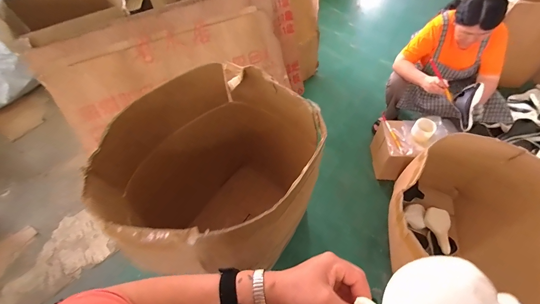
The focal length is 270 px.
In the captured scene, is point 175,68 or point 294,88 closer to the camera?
point 175,68

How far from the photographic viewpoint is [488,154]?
3.917 ft

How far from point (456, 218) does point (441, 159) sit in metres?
0.326

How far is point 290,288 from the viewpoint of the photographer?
0.317m

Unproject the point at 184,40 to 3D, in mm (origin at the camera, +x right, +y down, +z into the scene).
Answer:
(-441, -574, 1372)

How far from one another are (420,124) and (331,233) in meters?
0.748

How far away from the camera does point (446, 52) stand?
4.644 feet

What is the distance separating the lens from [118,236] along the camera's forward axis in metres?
0.652

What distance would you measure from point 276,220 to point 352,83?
1.605 m

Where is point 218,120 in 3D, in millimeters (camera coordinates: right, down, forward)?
(-250, -152, 1294)

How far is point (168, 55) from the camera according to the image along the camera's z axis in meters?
1.379

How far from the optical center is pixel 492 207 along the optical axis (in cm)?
124.5

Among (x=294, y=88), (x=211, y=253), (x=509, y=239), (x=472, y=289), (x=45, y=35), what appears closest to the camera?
(x=472, y=289)

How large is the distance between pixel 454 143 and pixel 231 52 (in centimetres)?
126.2

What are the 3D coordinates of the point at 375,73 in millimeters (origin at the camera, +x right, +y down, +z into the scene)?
(793, -589, 2001)

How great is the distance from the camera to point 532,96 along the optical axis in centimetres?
184.5

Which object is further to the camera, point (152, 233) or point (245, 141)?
point (245, 141)

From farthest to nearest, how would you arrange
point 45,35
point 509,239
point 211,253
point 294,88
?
point 294,88 > point 45,35 > point 509,239 > point 211,253

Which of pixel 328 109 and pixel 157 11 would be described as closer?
pixel 157 11

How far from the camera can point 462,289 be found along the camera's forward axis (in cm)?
24.8

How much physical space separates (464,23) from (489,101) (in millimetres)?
468

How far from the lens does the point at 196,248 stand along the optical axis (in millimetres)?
621

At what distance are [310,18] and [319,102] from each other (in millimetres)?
568
